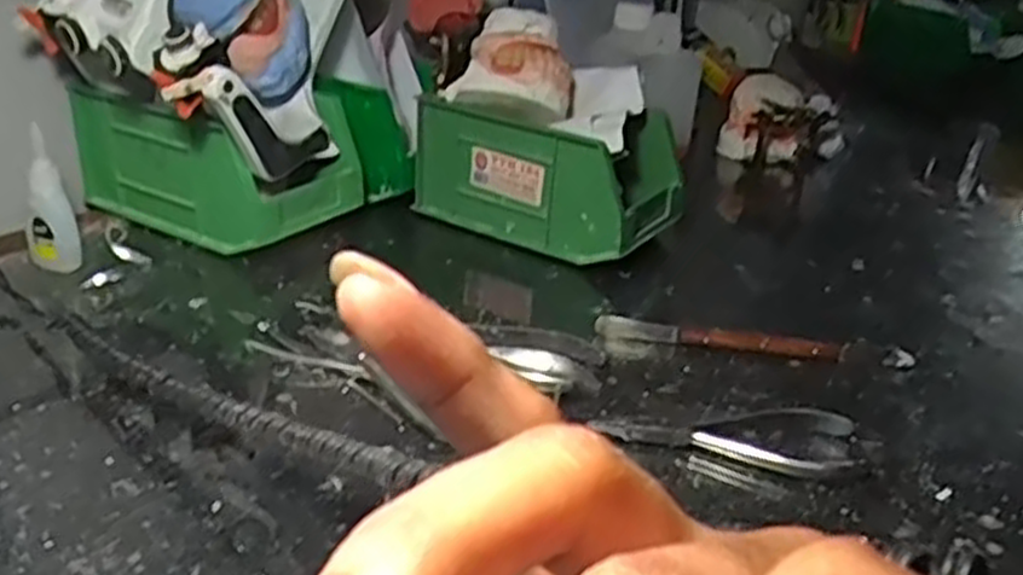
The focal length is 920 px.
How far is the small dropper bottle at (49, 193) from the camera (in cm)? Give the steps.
Edges: (33, 122), (59, 273)
Actual size across the view ≈ 8.9 cm
Size in pixels = sqrt((59 - 33)^2 + (273 - 122)^2) = 153 px
Distance = focal length * actual size / size in pixels = 920 * 8.9 / 153 = 53.5 cm
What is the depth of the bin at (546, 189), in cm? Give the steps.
Edges: (415, 173), (683, 191)
Actual size across the view ≈ 18.9 cm
Size in pixels = sqrt((683 - 415)^2 + (191 - 173)^2) = 269 px
Distance = focal length * actual size / size in pixels = 920 * 18.9 / 269 = 64.6 cm
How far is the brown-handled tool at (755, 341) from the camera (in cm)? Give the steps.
Edges: (594, 325), (916, 359)
Actual size across the view ≈ 18.2 cm
Size in pixels = sqrt((916 - 594)^2 + (359 - 325)^2) = 324 px
Distance = focal length * actual size / size in pixels = 920 * 18.2 / 324 = 51.7 cm
